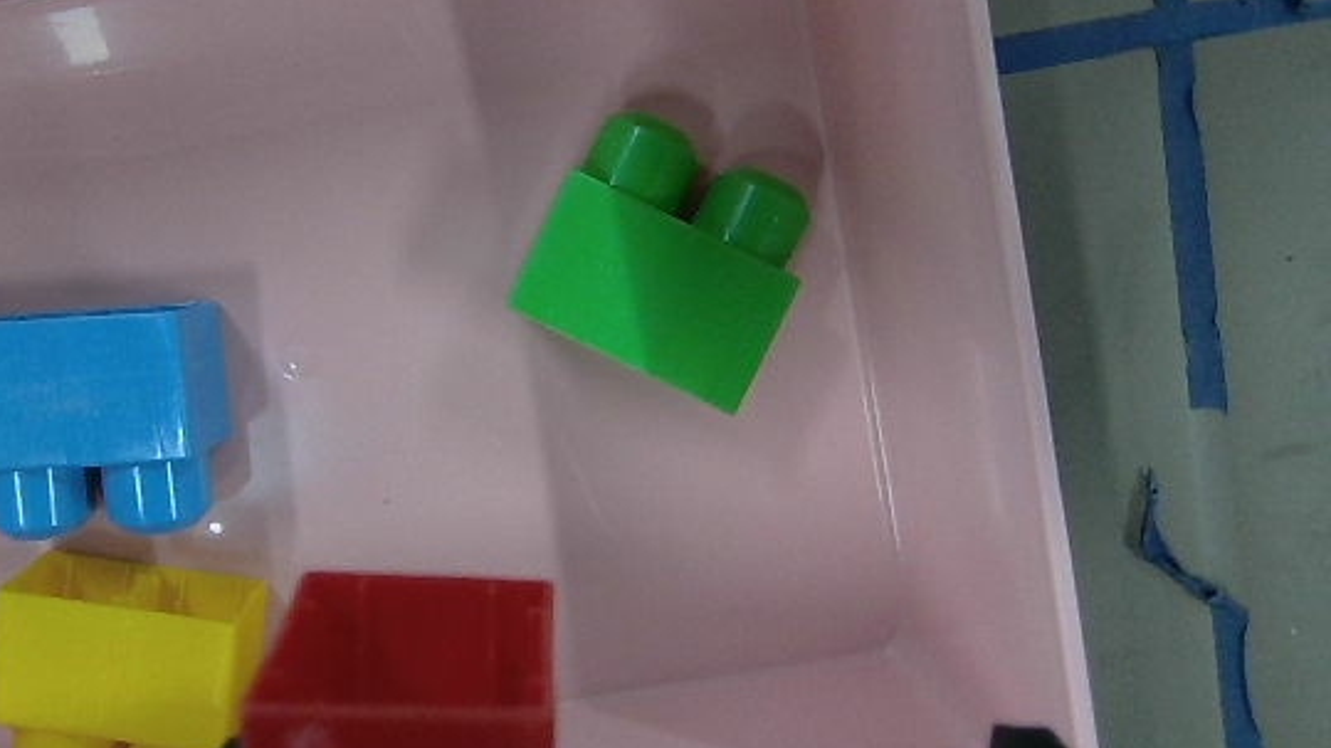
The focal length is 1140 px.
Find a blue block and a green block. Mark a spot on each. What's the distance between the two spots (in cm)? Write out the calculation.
Blue block: pixel (1, 411), depth ~ 28.1 cm
Green block: pixel (685, 299), depth ~ 27.7 cm
Gap in the image plane ~ 17.0 cm
Depth gap = 28.1 - 27.7 = 0.4 cm
Total distance = sqrt(gap in the image plane**2 + depth gap**2) = sqrt(17.0**2 + 0.4**2) = 17.0 cm
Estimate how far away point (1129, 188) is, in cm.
30.7
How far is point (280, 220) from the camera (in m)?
0.309
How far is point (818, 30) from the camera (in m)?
0.294
